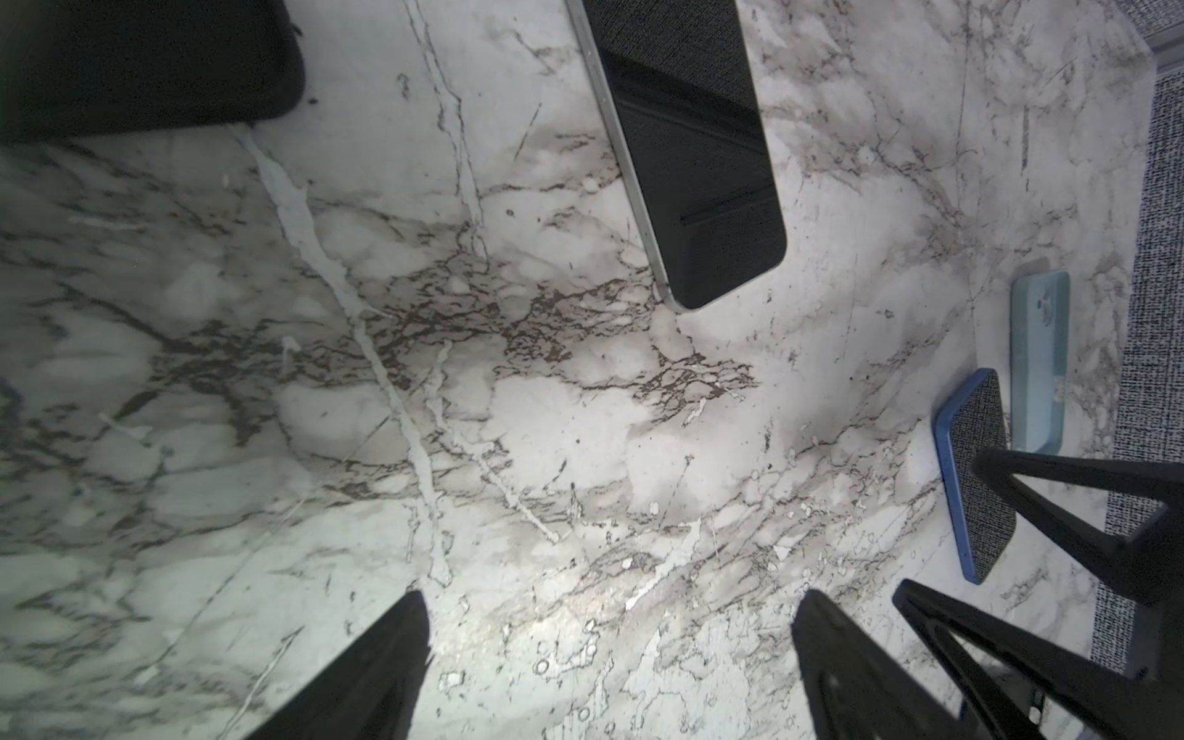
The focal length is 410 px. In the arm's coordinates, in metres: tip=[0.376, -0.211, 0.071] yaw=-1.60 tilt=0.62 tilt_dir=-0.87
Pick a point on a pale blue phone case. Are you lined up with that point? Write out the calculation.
Pale blue phone case: pixel (1038, 365)
Going straight down, the gripper lands at: (519, 518)
Offset right in the image ≈ 0.439 m
Offset up in the image ≈ 0.045 m
Image right, in the arm's axes = (cos(yaw), sin(yaw)) = (cos(-1.60), sin(-1.60)) = (-0.029, -1.000)
Image up, in the arm's axes = (-sin(yaw), cos(yaw)) = (1.000, -0.029)
Move = offset right × image right + offset up × image up = 0.439 × (-0.029, -1.000) + 0.045 × (1.000, -0.029) = (0.032, -0.440) m
Goal = tip + move = (0.376, -0.211) + (0.032, -0.440) = (0.408, -0.651) m
Length of the move = √(0.032² + (-0.440)²) = 0.441 m
Lined up (within 0.02 m)? 0.441 ≥ 0.02, so no
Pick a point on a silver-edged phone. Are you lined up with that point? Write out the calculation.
Silver-edged phone: pixel (691, 160)
Going straight down, the gripper lands at: (519, 518)
Offset right in the image ≈ 0.067 m
Offset up in the image ≈ 0.127 m
Image right, in the arm's axes = (cos(yaw), sin(yaw)) = (cos(-1.60), sin(-1.60)) = (-0.029, -1.000)
Image up, in the arm's axes = (-sin(yaw), cos(yaw)) = (1.000, -0.029)
Move = offset right × image right + offset up × image up = 0.067 × (-0.029, -1.000) + 0.127 × (1.000, -0.029) = (0.125, -0.071) m
Goal = tip + move = (0.376, -0.211) + (0.125, -0.071) = (0.501, -0.282) m
Length of the move = √(0.125² + (-0.071)²) = 0.144 m
Lined up (within 0.02 m)? 0.144 ≥ 0.02, so no
